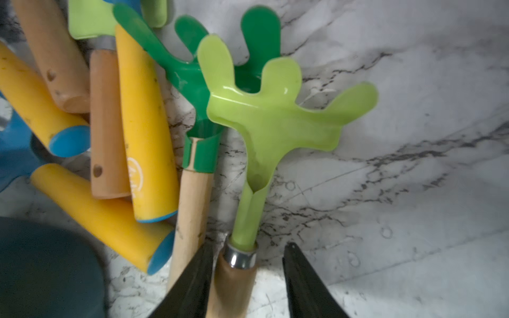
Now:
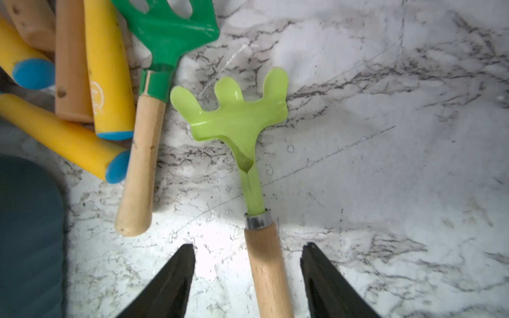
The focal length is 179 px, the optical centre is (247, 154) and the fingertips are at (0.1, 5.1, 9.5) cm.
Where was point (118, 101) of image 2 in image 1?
[158, 178]
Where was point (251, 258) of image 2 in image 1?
out of view
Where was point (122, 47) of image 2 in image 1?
[161, 107]
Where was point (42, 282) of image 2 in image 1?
out of view
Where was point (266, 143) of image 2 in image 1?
[349, 223]
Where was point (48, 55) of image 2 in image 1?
[85, 117]
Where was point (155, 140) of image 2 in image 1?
[203, 224]
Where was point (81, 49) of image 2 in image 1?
[116, 115]
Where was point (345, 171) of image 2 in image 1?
[480, 271]
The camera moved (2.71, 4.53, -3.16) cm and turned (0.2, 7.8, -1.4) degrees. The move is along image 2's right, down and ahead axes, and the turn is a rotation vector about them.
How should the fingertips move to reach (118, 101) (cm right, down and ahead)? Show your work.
In image 1: (158, 178)
Lens distortion: small
Corrected for the turn = (158, 178) rotated by (-0.2, -7.8, 1.4) degrees = (124, 178)
Parallax in y = 178 − 101 = 77 px
Pixels from centre = 178 − 154 = 24 px
Depth = (focal length × move down − pixels from centre × move ahead) / parallax = (179 × 4.53 − 24 × (-3.16)) / 77 = (810.87 − (-75.84)) / 77 = 886.71 / 77 = 11.5 cm
Right of the camera ≈ -8.3 cm
Down from the camera ≈ -3.2 cm
Offset = (right, down, depth) − fingertips = (-8.3, -3.2, 11.5) − (0.1, 5.1, 9.5) = (-8.4, -8.3, 2.0) cm
Between the fingers? no
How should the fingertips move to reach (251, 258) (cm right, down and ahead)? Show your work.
In image 1: out of view, so can't triangulate
Depth ≈ 12.4 cm
Right of the camera ≈ 0.3 cm
Down from the camera ≈ 6.8 cm
Offset = (right, down, depth) − fingertips = (0.3, 6.8, 12.4) − (0.1, 5.1, 9.5) = (0.2, 1.7, 2.9) cm
Between the fingers? no
